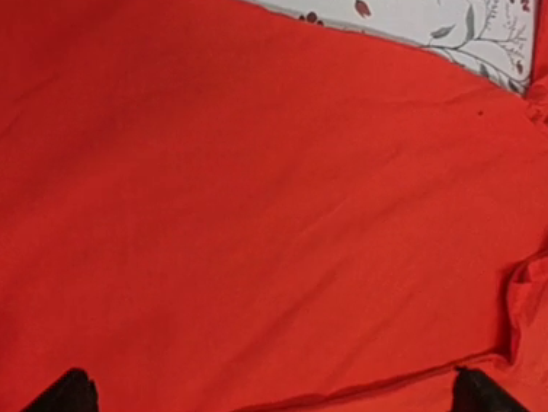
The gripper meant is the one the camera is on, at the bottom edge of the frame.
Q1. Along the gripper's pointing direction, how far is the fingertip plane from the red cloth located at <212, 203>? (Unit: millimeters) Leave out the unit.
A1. 118

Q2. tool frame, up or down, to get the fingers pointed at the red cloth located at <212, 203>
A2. down

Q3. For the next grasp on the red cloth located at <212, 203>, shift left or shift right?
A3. left

